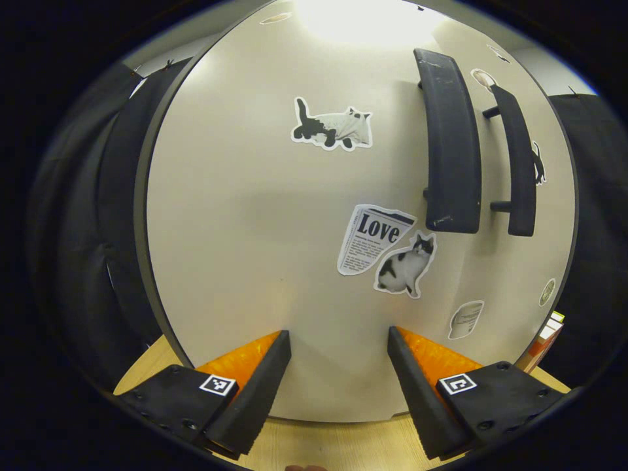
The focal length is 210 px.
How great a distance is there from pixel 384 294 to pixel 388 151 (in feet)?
0.391

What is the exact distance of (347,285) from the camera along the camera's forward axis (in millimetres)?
144

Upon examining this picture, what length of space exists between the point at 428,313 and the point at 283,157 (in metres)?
0.179

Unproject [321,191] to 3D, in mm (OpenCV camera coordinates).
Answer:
(5, -33, 135)

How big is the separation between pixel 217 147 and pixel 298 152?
6.4 cm

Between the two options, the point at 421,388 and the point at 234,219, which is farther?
the point at 234,219

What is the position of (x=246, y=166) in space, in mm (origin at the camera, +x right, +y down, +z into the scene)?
(-48, -54, 134)

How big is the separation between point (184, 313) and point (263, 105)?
0.687 feet

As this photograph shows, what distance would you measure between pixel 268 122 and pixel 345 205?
89mm

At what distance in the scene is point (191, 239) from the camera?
14.4cm

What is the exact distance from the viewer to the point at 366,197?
0.440 ft

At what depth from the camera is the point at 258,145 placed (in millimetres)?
131

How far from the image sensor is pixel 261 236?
0.141 m

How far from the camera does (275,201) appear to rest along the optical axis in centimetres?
13.7

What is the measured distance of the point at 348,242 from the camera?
0.139 meters

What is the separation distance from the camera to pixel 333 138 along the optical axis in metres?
0.128

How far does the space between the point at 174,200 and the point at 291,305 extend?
133mm

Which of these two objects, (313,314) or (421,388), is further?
(313,314)

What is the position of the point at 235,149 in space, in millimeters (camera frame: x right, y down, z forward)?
(-59, -70, 132)

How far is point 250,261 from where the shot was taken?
0.144 meters

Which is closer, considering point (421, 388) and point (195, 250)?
point (421, 388)
